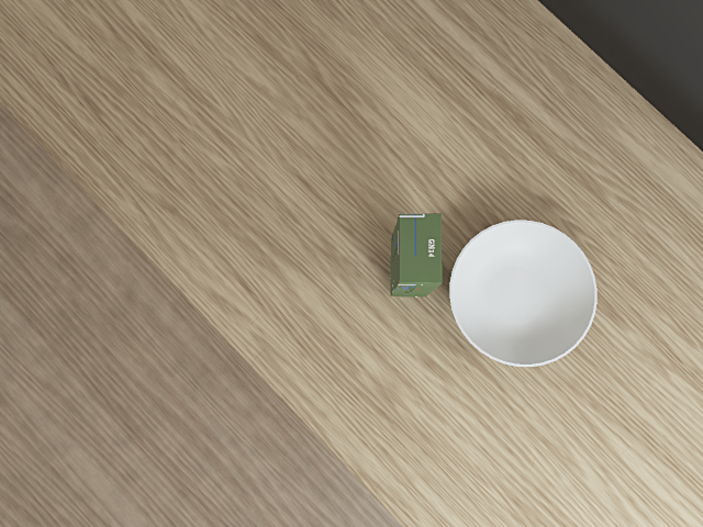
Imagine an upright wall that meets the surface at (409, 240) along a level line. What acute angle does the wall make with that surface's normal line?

about 0 deg

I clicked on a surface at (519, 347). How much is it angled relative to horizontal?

about 38 deg

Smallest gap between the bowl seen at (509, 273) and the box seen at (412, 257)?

about 1 inch

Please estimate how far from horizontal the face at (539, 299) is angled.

about 0 deg

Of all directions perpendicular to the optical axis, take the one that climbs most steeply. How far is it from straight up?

about 82 deg

